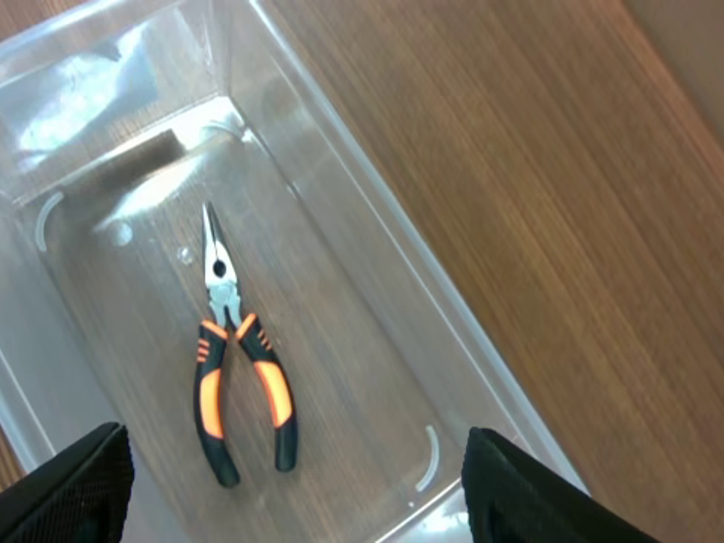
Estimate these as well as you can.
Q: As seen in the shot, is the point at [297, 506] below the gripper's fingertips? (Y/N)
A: Y.
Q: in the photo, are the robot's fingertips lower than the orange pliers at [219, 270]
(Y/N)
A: Y.
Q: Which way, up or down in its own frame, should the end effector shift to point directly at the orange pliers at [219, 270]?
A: Down.
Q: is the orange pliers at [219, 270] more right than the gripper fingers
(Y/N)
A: N.
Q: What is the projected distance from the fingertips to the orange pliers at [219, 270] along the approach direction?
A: 8.0 in.
